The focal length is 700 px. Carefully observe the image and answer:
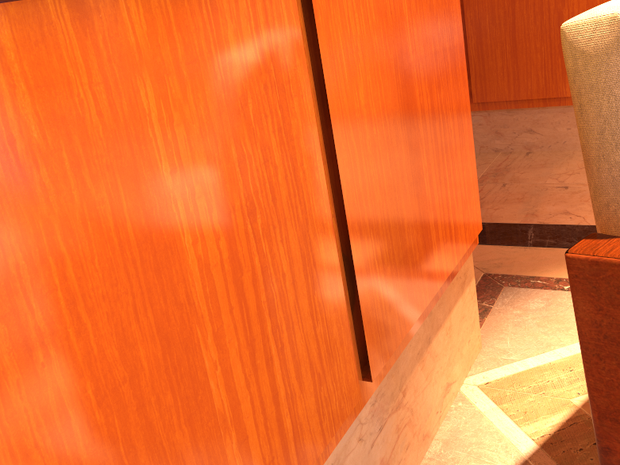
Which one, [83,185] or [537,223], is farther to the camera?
[537,223]

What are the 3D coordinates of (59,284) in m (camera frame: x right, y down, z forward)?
(-0.24, 0.05, 0.67)

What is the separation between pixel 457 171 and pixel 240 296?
3.07ft

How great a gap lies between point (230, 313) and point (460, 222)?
97 cm

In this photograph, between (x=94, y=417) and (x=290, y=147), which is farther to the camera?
(x=290, y=147)

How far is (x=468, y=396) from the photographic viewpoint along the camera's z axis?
186 centimetres

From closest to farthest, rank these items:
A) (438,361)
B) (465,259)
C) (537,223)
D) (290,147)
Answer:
(290,147)
(438,361)
(465,259)
(537,223)

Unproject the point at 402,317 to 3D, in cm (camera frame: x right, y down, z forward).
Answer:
(18, 17, 143)

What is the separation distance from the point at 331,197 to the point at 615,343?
0.54 meters

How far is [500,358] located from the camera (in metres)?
2.00

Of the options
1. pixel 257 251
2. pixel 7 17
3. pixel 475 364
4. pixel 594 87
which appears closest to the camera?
pixel 7 17

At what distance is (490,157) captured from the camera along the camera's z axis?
3.81 m

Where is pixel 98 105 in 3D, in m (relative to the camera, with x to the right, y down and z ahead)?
(-0.22, -0.13, 0.70)

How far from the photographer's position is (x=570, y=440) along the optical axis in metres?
1.65

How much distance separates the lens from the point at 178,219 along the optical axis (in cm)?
82

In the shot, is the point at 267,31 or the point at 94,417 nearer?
the point at 94,417

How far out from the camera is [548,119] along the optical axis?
369 centimetres

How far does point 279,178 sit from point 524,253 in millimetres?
1810

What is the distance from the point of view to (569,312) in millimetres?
2176

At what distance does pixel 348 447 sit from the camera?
4.33 feet

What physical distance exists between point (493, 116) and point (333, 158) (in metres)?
2.80

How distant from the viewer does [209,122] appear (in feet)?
2.84

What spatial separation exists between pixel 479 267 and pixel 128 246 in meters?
1.99
